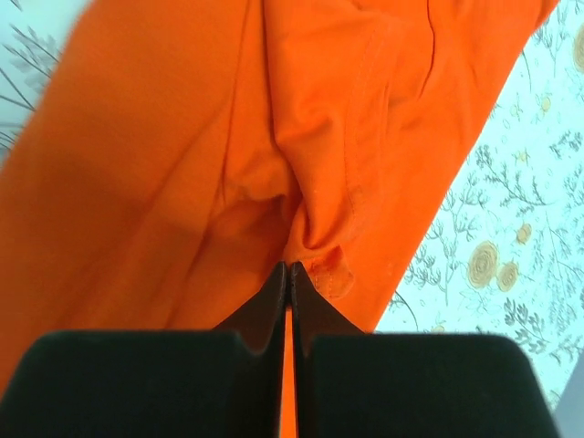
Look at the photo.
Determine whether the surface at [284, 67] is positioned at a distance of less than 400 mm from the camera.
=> yes
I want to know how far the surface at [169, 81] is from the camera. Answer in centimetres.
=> approximately 14.7 cm
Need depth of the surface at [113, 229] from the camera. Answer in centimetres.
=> approximately 14.8 cm
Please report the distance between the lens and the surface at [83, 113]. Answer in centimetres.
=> approximately 13.4 cm
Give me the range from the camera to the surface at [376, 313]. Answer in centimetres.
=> approximately 22.7 cm
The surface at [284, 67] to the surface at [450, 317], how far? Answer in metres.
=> approximately 0.225 m
